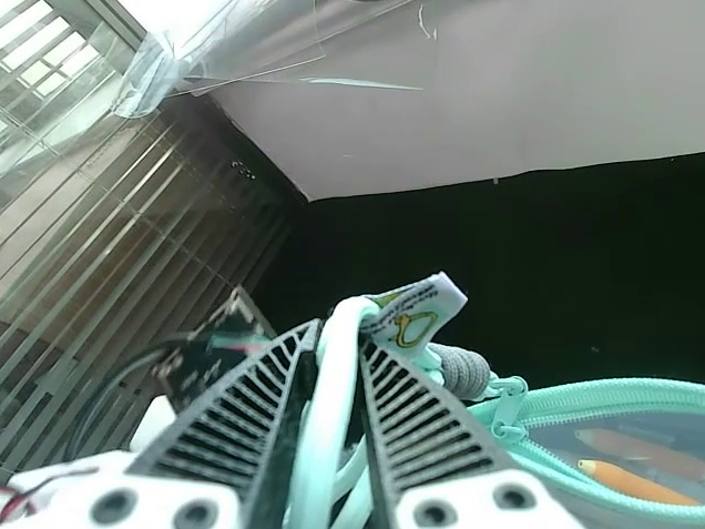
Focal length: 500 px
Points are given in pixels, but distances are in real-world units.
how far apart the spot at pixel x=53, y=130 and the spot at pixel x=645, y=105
0.622 m
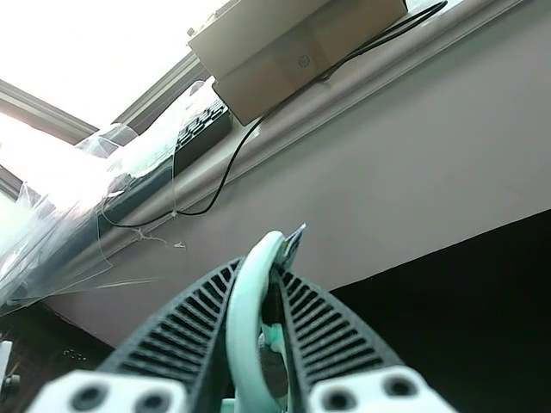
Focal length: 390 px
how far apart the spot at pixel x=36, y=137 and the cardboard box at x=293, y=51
0.631 m
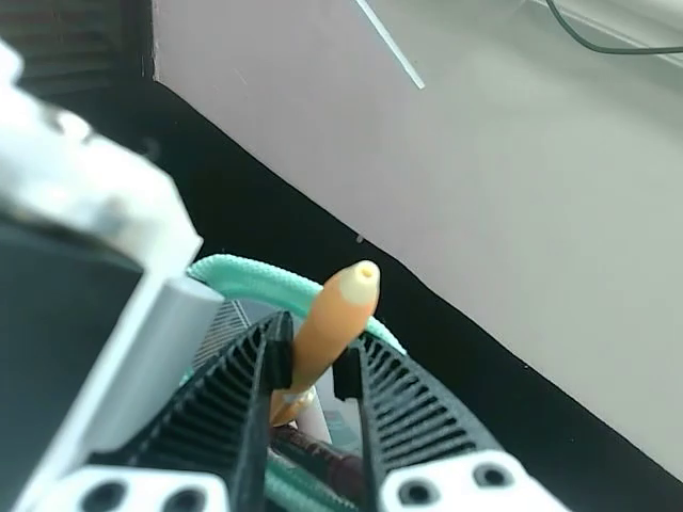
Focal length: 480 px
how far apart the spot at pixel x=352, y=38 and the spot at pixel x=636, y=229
0.226 m
